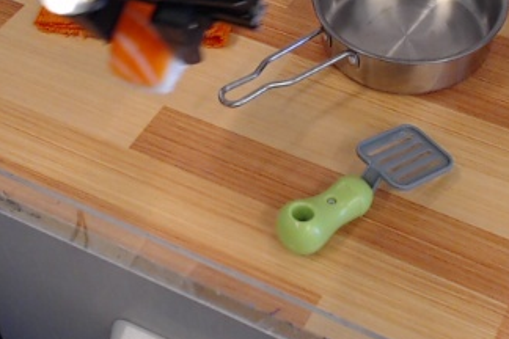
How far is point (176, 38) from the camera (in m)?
0.341
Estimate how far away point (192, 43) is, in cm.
34.1
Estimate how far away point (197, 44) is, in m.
0.344
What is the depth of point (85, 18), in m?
0.352
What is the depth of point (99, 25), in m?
0.366
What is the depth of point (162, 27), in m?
0.333
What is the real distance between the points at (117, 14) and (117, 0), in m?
0.006
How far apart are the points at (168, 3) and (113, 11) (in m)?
0.055
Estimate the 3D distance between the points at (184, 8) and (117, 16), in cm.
6.2
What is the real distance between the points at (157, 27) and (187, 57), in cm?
3.4
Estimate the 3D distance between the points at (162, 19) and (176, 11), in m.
0.006
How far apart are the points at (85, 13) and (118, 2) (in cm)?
2.8
